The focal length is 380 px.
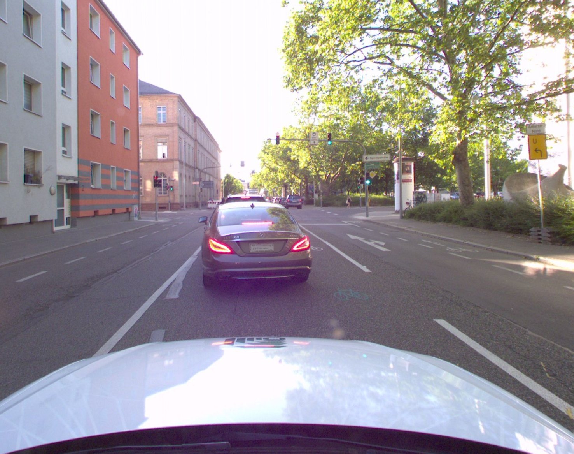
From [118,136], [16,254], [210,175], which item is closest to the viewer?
[16,254]

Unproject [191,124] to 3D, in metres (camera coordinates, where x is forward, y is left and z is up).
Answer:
(51.97, 13.95, 14.64)

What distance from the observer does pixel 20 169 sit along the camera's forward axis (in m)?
12.6

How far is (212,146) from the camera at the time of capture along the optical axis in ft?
246

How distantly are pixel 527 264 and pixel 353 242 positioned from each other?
4896 mm

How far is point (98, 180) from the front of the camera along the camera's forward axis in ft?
65.0

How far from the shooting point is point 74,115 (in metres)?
16.7

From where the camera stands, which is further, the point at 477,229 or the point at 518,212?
the point at 477,229

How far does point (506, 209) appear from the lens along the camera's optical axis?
1393cm

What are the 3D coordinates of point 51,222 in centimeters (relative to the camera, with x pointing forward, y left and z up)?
(1518, 1008, 19)

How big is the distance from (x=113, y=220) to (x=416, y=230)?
55.8ft

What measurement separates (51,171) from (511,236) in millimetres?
17575

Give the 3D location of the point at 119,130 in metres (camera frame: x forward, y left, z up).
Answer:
(22.46, 10.70, 6.03)

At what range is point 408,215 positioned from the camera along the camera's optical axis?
22653 millimetres

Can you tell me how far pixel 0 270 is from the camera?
8.40 m

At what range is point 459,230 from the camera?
15.8 meters

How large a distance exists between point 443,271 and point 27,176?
14.0m

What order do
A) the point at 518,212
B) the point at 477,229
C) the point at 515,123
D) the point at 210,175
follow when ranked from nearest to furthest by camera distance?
the point at 518,212, the point at 477,229, the point at 515,123, the point at 210,175

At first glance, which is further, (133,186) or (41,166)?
(133,186)

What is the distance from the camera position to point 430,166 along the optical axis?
4943cm

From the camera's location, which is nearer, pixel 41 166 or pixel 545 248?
pixel 545 248

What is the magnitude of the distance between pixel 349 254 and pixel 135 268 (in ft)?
17.4

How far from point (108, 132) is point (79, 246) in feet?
35.2
